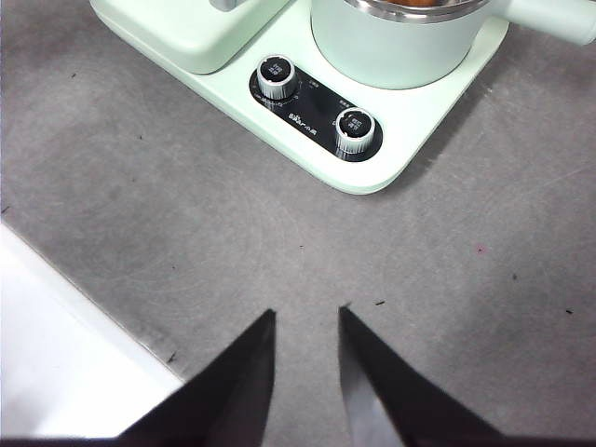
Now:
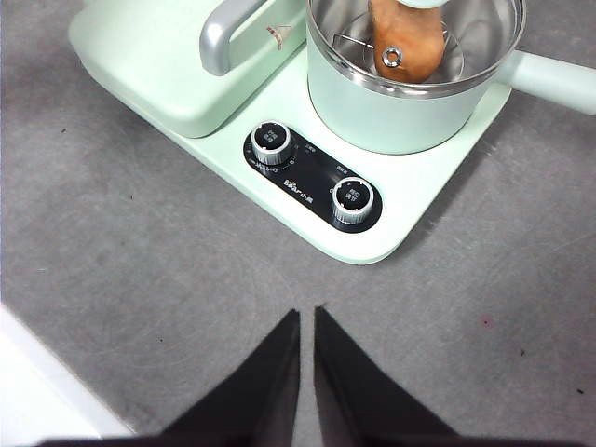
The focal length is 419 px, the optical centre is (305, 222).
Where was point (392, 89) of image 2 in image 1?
[394, 14]
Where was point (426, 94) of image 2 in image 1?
[425, 18]
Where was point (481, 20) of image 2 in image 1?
out of view
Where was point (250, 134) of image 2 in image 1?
[256, 69]
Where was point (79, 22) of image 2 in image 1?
out of view
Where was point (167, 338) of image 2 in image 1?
[178, 266]
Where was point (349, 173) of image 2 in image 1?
[351, 106]
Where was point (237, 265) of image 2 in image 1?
[243, 200]
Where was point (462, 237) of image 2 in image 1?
[459, 172]
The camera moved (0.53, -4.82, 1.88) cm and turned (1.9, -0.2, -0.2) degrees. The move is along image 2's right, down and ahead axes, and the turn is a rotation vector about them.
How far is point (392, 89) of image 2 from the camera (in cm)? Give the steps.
Same point in image 1: (394, 14)
Lens distortion: small
Corrected for the turn = (394, 14) rotated by (-1.9, 0.2, 0.2) degrees = (395, 31)
Shift in y = 31 - 89 = -58 px
Pixels from centre = 31 - 222 = -191 px
Depth = (focal length × move down - pixels from centre × move ahead) / shift = (419 × (-4.82) - (-191) × 1.88) / (-58) = (-2019.58 - (-359.08)) / (-58) = -1660.5 / (-58) = 28.6 cm
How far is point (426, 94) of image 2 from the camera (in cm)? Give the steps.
Same point in image 1: (425, 18)
Lens distortion: small
Corrected for the turn = (425, 18) rotated by (-1.9, 0.2, 0.2) degrees = (425, 35)
Shift in y = 35 - 94 = -59 px
Pixels from centre = 35 - 222 = -187 px
Depth = (focal length × move down - pixels from centre × move ahead) / shift = (419 × (-4.82) - (-187) × 1.88) / (-59) = (-2019.58 - (-351.56)) / (-59) = -1668.02 / (-59) = 28.3 cm
